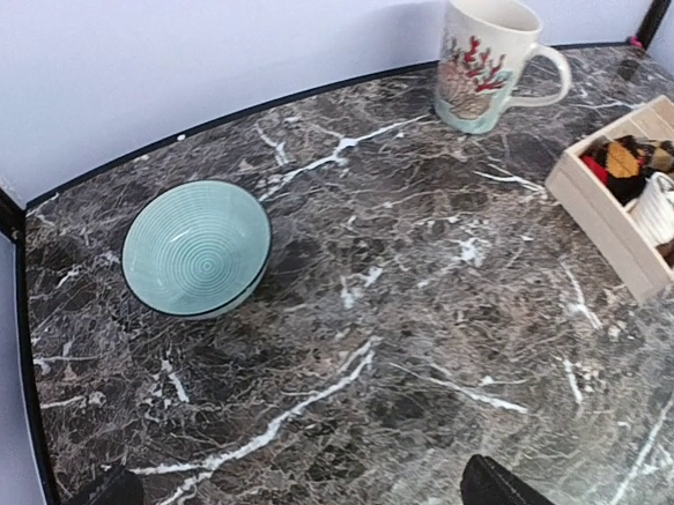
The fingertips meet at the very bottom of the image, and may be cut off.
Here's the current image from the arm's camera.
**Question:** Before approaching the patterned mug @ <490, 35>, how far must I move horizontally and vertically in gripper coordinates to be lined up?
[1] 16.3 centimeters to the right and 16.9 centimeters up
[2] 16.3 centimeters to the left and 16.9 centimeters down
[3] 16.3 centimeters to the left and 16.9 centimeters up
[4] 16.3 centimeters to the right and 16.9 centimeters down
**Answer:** [1]

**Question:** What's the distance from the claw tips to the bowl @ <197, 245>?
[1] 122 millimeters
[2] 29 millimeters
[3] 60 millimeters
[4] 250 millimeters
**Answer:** [4]

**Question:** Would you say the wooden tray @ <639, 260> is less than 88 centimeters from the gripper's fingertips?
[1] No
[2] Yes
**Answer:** [2]

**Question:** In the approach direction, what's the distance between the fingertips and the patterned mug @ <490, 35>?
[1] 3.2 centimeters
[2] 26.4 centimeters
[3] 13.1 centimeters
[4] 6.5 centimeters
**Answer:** [2]

